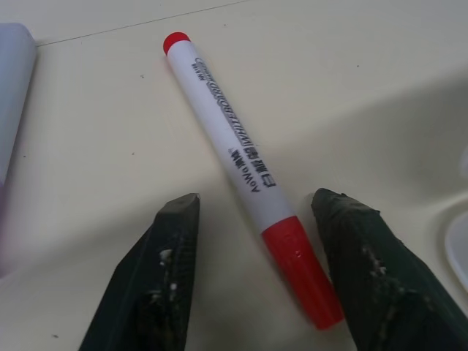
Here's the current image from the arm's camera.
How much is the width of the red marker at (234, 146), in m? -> 0.013 m
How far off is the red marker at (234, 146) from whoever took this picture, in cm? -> 10.6 cm
